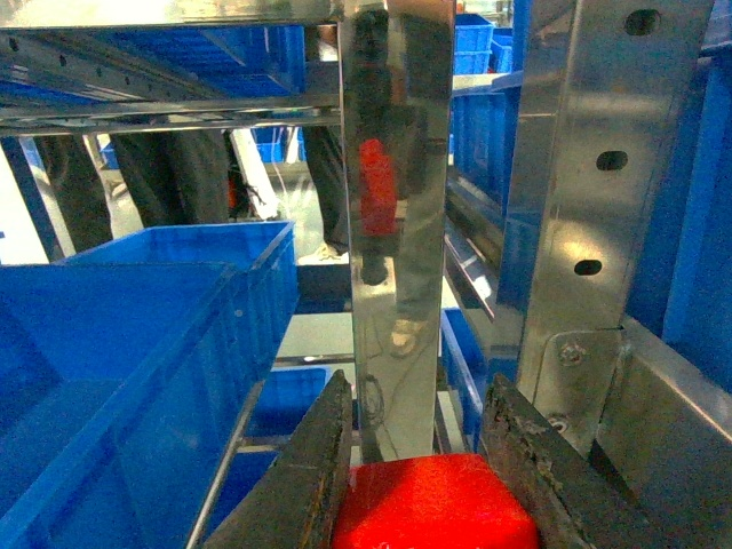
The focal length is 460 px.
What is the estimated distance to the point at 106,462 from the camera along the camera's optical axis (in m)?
0.278

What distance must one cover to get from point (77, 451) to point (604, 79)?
32.0 centimetres

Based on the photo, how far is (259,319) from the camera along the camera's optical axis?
0.648 meters

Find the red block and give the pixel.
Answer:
(432, 503)

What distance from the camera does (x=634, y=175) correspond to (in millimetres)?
198

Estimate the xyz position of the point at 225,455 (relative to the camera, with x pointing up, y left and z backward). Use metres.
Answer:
(-0.183, 0.160, -0.494)

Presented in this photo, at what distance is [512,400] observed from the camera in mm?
84

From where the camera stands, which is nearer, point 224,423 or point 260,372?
point 224,423

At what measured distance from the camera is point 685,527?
0.671 ft

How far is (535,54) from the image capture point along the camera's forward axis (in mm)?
196

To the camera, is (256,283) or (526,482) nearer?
(526,482)

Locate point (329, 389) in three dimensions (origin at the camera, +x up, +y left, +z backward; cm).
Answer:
(-1.9, 0.8, -8.5)

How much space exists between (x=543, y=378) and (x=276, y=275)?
1.935 ft

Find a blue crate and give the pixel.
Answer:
(126, 355)

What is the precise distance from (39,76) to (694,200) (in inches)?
15.54

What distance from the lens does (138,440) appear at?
12.49 inches

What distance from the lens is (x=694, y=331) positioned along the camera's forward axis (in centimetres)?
24.3

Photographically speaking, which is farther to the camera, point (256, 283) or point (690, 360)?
point (256, 283)

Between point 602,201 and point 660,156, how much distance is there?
1.13 inches
